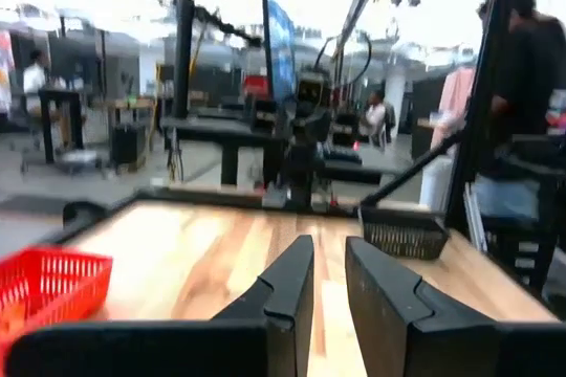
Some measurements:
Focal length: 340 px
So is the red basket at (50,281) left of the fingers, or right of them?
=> Left.
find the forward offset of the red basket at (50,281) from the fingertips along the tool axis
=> ~23.8 centimeters.
